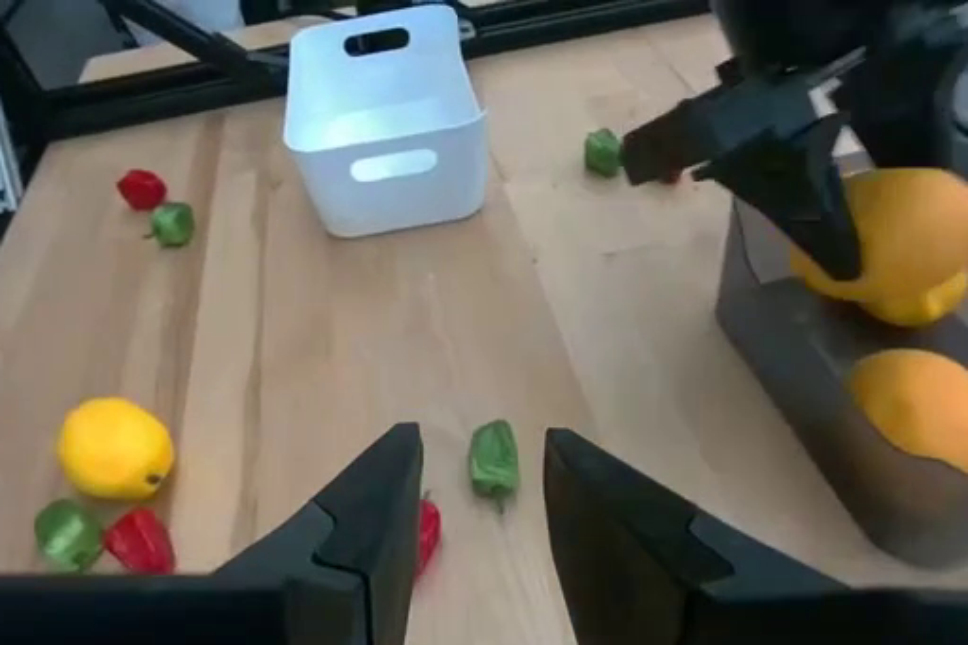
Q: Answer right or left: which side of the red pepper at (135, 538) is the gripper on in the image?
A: right
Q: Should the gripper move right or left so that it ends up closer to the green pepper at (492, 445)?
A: right
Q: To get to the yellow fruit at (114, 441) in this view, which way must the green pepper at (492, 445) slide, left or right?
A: left
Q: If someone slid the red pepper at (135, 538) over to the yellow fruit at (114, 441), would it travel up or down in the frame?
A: up
